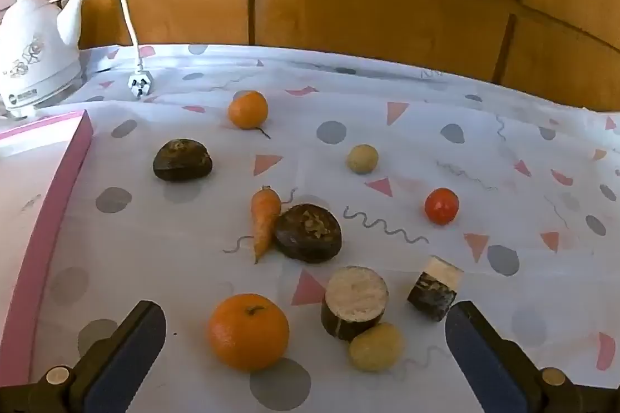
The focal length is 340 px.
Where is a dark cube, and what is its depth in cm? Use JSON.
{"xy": [434, 286], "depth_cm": 17.4}
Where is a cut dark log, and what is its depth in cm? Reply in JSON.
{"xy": [356, 307], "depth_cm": 16.6}
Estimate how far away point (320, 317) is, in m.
0.19
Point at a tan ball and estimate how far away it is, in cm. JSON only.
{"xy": [375, 347], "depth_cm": 15.4}
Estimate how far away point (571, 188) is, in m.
0.30
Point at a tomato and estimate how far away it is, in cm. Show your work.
Location: (441, 205)
Endpoints: (428, 220), (455, 193)
Size in pixels = sqrt((455 - 428)^2 + (220 - 193)^2) = 38 px
Real size ≈ 2.9 cm
Distance from the camera = focal length * real size / size in pixels = 340 * 2.9 / 38 = 25.9 cm
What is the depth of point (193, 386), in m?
0.14
